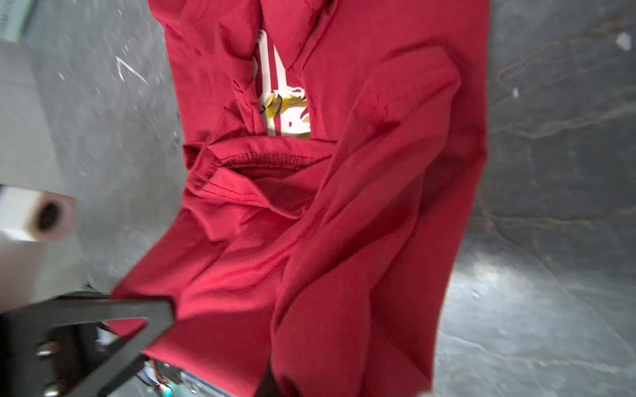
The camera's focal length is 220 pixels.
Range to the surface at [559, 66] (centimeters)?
That's 9.4 centimeters.
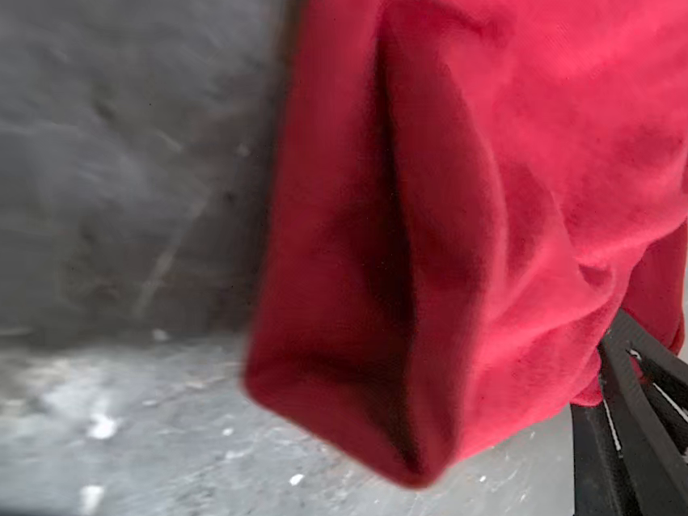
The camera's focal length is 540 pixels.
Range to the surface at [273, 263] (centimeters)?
That's 8.6 centimeters.
